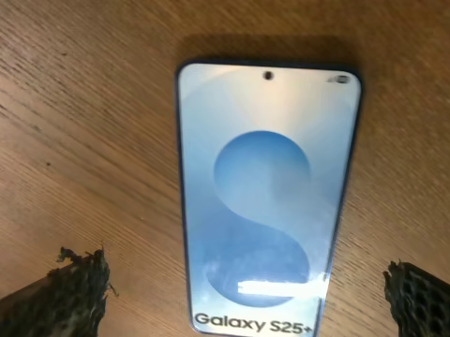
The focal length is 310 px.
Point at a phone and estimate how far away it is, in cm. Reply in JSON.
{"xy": [268, 112], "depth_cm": 12.7}
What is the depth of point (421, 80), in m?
0.128
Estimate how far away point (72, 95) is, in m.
0.139
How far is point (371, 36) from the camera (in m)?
0.122
